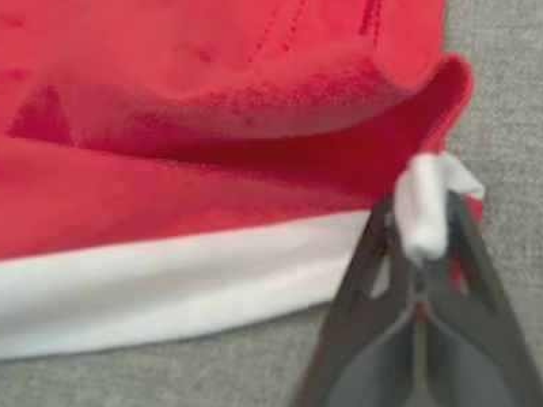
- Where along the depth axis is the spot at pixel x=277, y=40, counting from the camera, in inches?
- ~4.7 inches.
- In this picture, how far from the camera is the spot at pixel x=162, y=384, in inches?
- ~4.1 inches.
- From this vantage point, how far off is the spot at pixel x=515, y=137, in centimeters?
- ~9.9 centimeters.
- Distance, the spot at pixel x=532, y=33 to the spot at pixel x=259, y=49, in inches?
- ~1.9 inches.
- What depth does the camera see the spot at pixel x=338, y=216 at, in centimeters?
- ~10.3 centimeters.
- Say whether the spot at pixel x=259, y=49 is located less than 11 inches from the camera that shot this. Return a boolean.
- True
